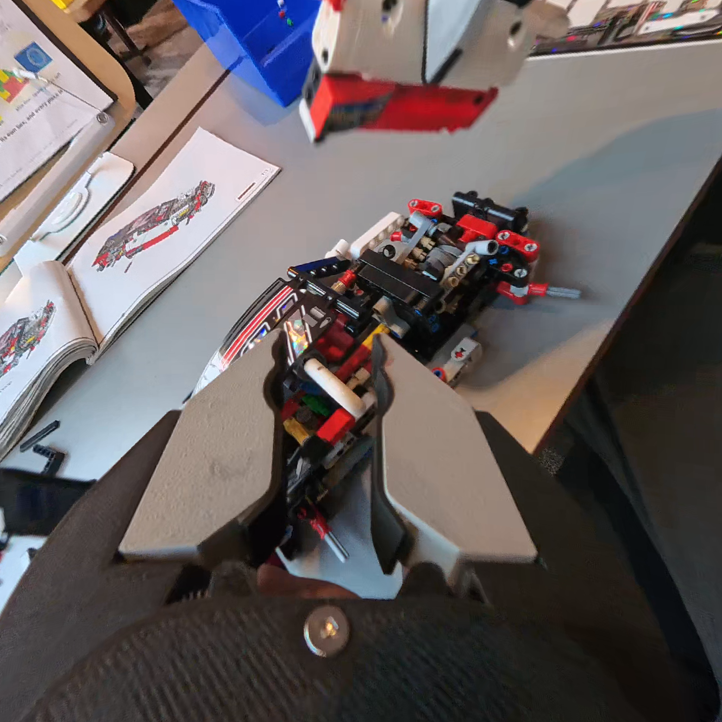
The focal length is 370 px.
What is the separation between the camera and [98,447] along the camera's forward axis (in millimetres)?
293

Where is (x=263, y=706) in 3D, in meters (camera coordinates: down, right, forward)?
(0.040, -0.012, 0.041)

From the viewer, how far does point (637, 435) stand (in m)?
0.283

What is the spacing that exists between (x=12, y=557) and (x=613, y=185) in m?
0.500

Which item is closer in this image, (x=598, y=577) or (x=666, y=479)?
(x=598, y=577)

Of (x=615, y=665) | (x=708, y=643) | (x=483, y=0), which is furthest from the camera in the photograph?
(x=708, y=643)

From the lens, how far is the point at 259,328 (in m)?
0.184

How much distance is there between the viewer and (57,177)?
0.413 metres

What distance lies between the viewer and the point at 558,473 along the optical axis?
0.407 m

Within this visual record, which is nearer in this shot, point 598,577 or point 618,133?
point 598,577

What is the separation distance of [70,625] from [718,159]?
316 mm

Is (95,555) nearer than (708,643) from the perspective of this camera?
Yes

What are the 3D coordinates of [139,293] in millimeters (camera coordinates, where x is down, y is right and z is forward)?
(-67, -224, 356)

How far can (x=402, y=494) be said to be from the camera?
73 mm

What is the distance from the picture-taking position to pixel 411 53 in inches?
5.54

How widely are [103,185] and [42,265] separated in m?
0.186

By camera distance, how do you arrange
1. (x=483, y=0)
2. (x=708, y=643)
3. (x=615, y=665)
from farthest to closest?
(x=708, y=643)
(x=483, y=0)
(x=615, y=665)

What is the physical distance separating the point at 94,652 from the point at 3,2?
66.5 cm

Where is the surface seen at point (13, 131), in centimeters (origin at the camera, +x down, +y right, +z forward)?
(-26.2, -40.0, 40.1)

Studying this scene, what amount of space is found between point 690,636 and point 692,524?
10.8cm

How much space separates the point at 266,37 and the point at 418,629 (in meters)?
0.720

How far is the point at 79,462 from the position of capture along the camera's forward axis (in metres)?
0.293

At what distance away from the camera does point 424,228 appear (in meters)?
0.219
